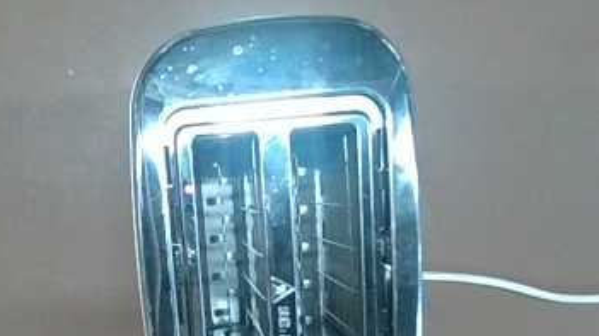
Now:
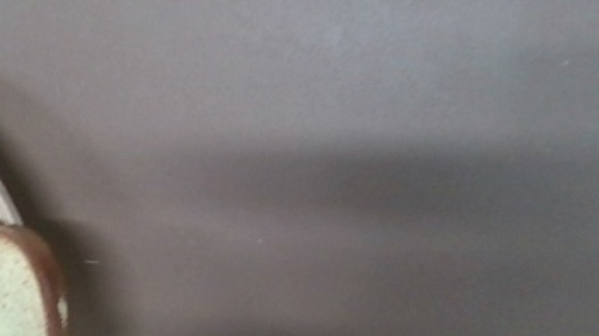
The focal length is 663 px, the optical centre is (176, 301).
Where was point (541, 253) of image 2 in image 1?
[44, 218]
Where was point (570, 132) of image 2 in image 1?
[44, 147]
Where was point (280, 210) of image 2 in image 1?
out of view
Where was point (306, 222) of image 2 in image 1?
out of view
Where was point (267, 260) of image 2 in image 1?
out of view
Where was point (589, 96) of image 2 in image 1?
[50, 127]
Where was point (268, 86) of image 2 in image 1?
out of view
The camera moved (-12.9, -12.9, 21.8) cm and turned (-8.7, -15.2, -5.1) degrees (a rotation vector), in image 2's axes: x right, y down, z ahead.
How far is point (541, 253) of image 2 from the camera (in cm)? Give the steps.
In image 1: (44, 218)
Lens distortion: small
Corrected for the turn = (44, 218) rotated by (8.7, 15.2, 5.1) degrees = (233, 111)
Shift in x = 233 − 541 = -308 px
Pixels from centre = 233 − 176 = 57 px
Depth = (focal length × move right − pixels from centre × move ahead) ÷ shift = (663 × (-12.9) − 57 × 21.8) ÷ (-308) = (-8552.7 − 1242.6) ÷ (-308) = -9795.3 ÷ (-308) = 31.8 cm
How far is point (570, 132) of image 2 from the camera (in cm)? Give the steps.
In image 1: (44, 147)
Lens distortion: small
Corrected for the turn = (44, 147) rotated by (8.7, 15.2, 5.1) degrees = (239, 35)
Shift in x = 239 − 570 = -331 px
Pixels from centre = 239 − 176 = 63 px
Depth = (focal length × move right − pixels from centre × move ahead) ÷ shift = (663 × (-12.9) − 63 × 21.8) ÷ (-331) = (-8552.7 − 1373.4) ÷ (-331) = -9926.1 ÷ (-331) = 30.0 cm
